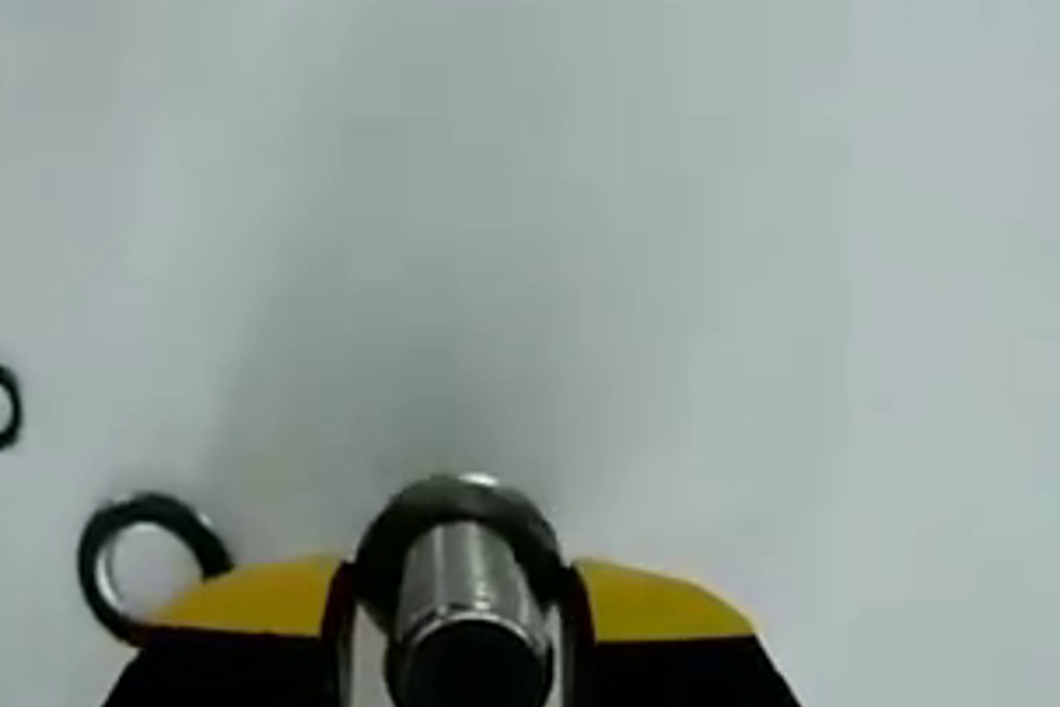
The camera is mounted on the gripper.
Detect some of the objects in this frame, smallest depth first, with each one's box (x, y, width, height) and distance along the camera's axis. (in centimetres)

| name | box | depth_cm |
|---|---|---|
| black rubber ring | [353, 472, 217, 158] | 12.5 |
| black rubber ring | [77, 494, 157, 154] | 13.7 |

